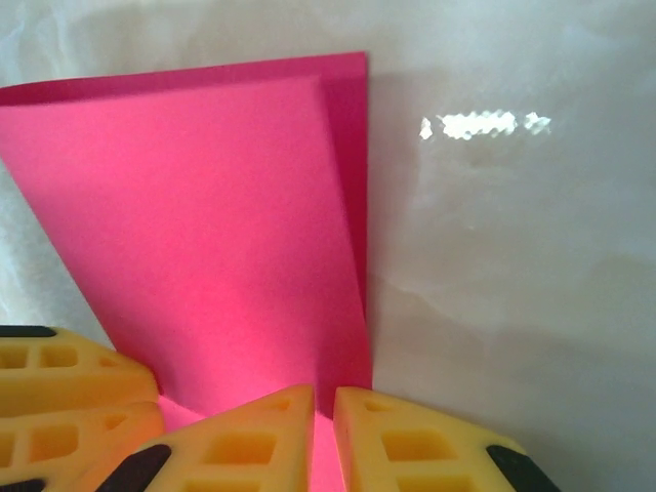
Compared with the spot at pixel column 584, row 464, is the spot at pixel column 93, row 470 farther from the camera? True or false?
True
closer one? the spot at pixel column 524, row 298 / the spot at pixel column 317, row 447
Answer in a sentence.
From the camera's viewpoint, the closer of the spot at pixel column 524, row 298 and the spot at pixel column 317, row 447 is the spot at pixel column 524, row 298.
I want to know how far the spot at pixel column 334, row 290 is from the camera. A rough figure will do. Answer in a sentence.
The spot at pixel column 334, row 290 is at a depth of 79 millimetres.
